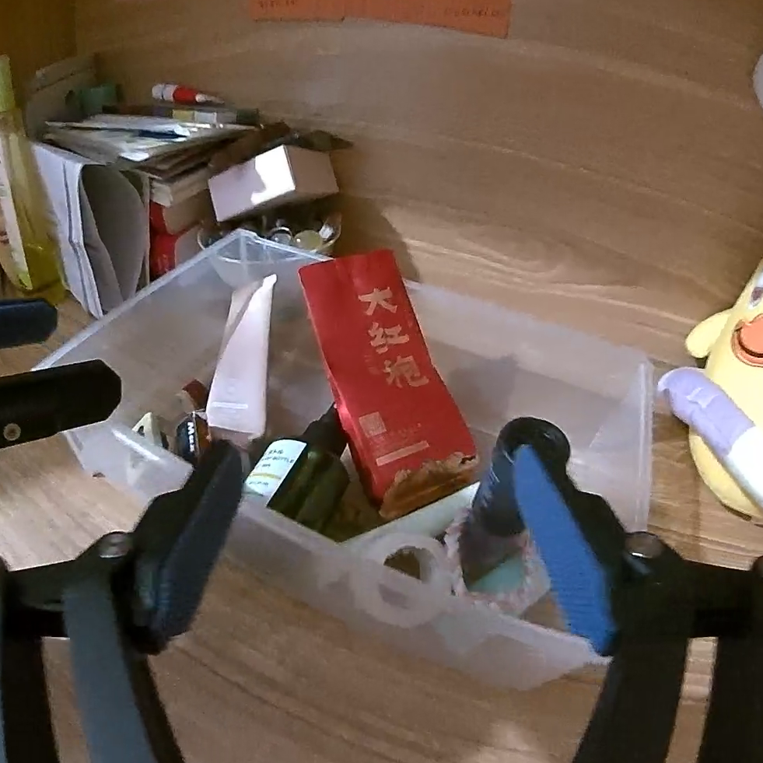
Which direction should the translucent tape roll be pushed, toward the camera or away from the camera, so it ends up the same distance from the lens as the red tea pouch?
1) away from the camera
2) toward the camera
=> 1
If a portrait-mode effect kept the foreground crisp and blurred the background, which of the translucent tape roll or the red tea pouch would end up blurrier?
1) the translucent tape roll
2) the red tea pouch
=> 2
